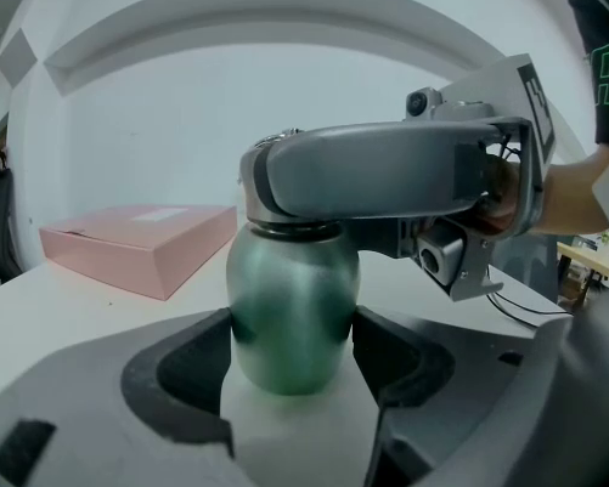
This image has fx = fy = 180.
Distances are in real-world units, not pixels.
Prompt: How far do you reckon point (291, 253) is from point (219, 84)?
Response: 0.642 m

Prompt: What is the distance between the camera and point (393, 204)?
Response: 0.045 m

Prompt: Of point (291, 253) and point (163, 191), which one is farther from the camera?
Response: point (163, 191)

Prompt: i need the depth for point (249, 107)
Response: 0.439 m

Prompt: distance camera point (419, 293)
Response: 0.196 m

